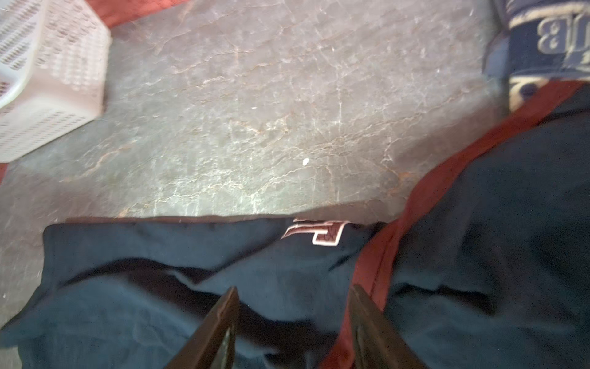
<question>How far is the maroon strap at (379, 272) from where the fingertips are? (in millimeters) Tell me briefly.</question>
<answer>The maroon strap at (379, 272) sits 81 millimeters from the gripper's fingertips.</answer>
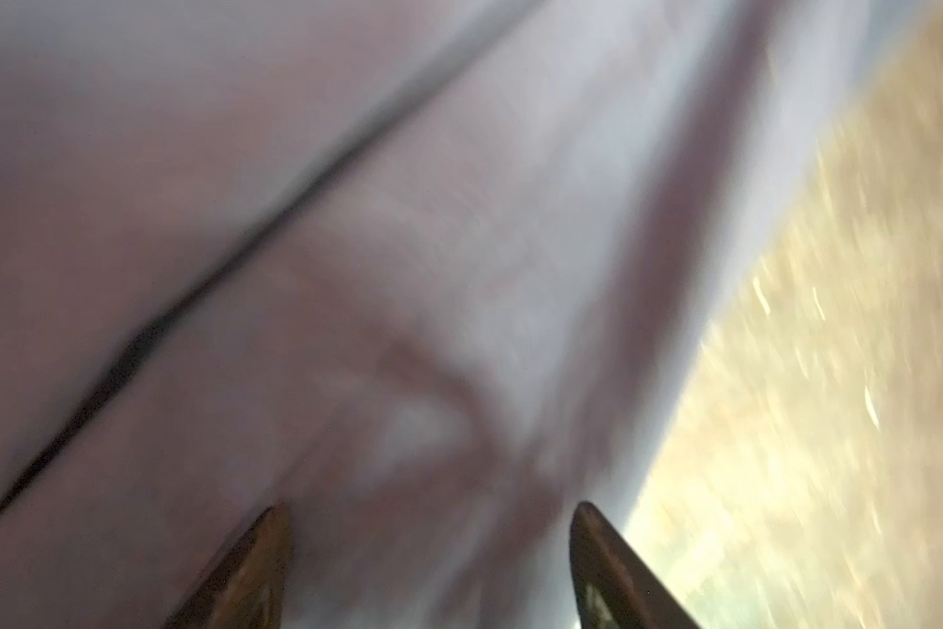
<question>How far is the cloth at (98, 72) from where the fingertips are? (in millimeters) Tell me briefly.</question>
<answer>The cloth at (98, 72) sits 108 millimeters from the gripper's fingertips.</answer>
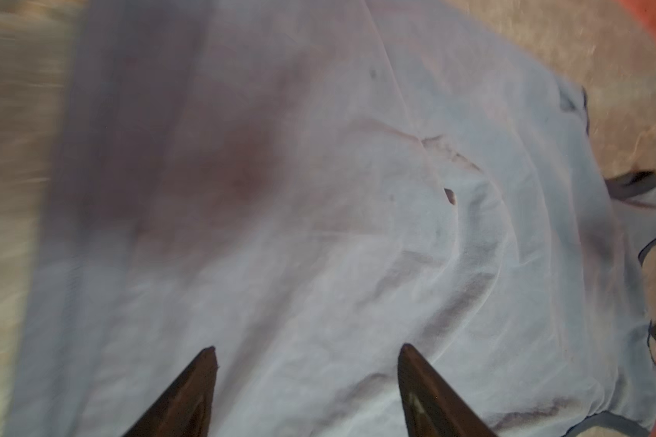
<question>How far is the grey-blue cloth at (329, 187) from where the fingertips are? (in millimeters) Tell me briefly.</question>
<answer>The grey-blue cloth at (329, 187) sits 120 millimeters from the gripper's fingertips.</answer>
